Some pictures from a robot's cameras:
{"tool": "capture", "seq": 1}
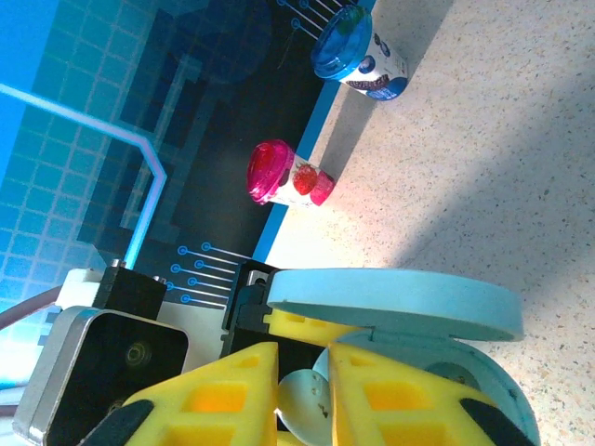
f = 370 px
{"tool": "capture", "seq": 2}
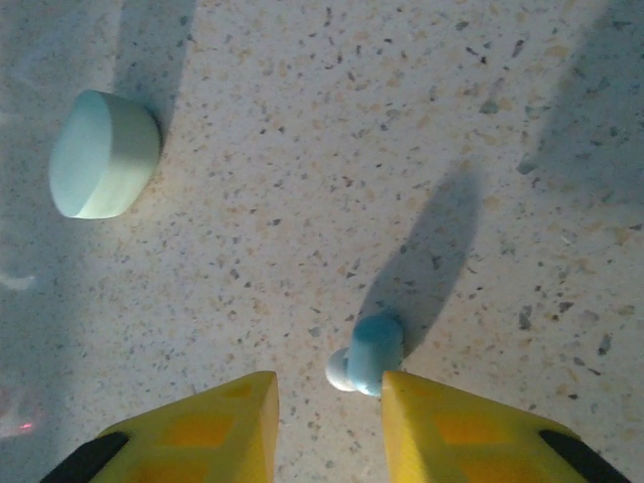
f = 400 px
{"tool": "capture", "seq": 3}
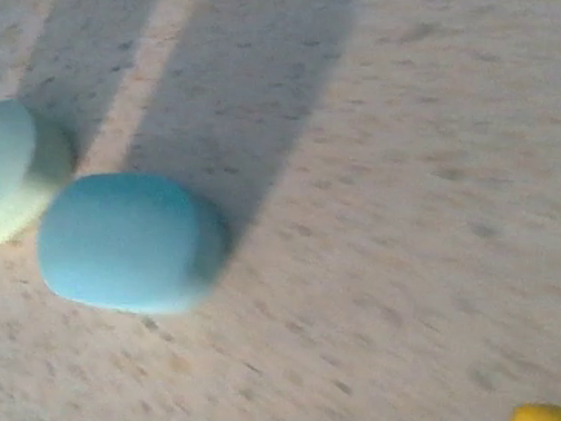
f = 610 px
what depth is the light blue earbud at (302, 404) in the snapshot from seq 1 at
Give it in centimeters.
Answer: The light blue earbud at (302, 404) in the snapshot from seq 1 sits about 8.8 centimetres away.
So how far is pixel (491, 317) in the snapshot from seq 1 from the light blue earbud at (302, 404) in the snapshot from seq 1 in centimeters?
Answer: Straight line: 4.8 centimetres.
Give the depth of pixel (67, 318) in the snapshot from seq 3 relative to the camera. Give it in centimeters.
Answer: Somewhere near 20.3 centimetres.
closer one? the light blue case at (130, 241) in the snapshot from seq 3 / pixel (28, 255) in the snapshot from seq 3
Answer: Going with the light blue case at (130, 241) in the snapshot from seq 3.
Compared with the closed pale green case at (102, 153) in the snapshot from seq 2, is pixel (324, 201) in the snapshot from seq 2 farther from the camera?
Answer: No.
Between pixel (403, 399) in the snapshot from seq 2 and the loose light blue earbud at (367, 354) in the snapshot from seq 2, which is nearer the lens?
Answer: Looks like pixel (403, 399) in the snapshot from seq 2.
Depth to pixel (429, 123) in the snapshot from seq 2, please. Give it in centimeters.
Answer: Estimated at 10.5 centimetres.
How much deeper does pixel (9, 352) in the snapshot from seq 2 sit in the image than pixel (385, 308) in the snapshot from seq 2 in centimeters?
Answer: Around 16.5 centimetres, I think.
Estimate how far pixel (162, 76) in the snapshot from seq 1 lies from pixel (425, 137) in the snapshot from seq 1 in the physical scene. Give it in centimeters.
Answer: Somewhere around 40.7 centimetres.
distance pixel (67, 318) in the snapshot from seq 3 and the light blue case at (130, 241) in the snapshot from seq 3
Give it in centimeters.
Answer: About 5.5 centimetres apart.
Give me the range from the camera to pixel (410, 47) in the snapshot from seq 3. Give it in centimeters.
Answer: 18.0 centimetres, roughly.
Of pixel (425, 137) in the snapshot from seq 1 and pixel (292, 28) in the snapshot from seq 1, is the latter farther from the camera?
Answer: Yes.
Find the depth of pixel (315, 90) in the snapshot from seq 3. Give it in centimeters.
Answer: Close to 18.9 centimetres.
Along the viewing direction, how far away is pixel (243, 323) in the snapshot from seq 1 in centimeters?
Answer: About 15.5 centimetres.
